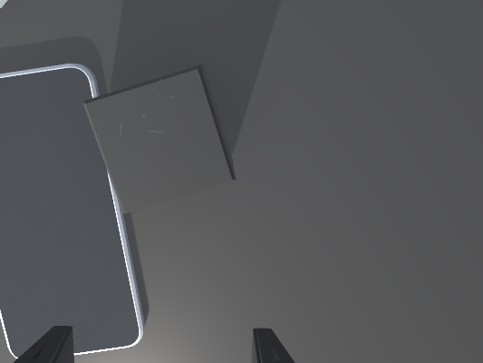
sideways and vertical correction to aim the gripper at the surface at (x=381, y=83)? Right 98 mm, then up 47 mm
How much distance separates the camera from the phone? ~241 mm
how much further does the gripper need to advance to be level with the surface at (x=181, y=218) ~140 mm
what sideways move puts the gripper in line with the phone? Left 75 mm
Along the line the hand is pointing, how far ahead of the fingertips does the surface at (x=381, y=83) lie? ~143 mm
